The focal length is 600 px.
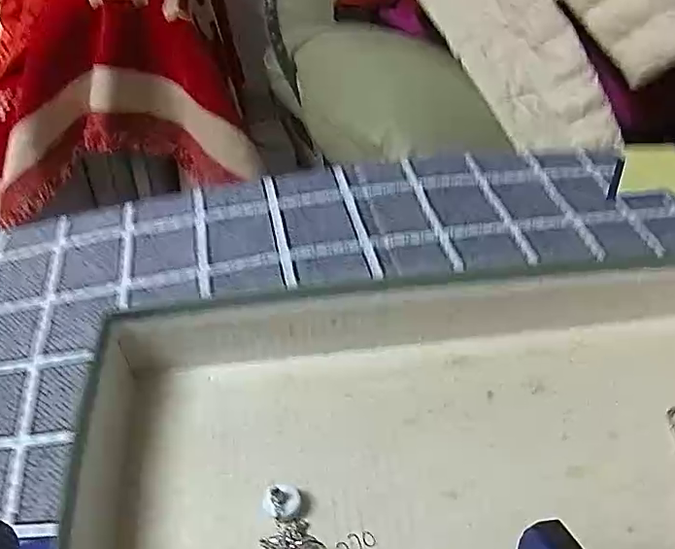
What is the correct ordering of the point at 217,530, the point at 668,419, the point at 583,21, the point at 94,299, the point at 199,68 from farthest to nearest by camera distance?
the point at 199,68
the point at 583,21
the point at 94,299
the point at 668,419
the point at 217,530

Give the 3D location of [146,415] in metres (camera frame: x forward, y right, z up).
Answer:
(0.209, -0.071, -0.052)

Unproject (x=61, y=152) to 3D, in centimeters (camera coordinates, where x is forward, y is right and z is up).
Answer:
(72.9, -36.1, 17.2)

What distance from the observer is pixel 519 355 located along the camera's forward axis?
23.1 cm

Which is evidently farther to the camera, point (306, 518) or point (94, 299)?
point (94, 299)

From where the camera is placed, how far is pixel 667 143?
0.578 metres

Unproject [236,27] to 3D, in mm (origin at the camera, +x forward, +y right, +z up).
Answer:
(1439, -242, 641)

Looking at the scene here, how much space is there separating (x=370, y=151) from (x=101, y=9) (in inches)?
15.87

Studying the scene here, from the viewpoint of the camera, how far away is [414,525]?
0.175 metres

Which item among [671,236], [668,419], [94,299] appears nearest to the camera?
[668,419]

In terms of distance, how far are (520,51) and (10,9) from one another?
30.85 inches

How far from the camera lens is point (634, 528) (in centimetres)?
16.9

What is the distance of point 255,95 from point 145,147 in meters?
0.702

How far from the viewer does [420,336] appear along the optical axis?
233 mm

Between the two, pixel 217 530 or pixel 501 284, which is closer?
pixel 217 530

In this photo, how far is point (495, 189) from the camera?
0.328 meters

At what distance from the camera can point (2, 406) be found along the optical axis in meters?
0.216

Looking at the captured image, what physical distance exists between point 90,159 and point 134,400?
2.283 ft

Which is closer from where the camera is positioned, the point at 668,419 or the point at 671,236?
the point at 668,419

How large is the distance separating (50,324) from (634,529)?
256mm

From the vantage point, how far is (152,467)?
192mm

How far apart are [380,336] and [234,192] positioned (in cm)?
14.0

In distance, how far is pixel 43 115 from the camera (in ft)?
2.280
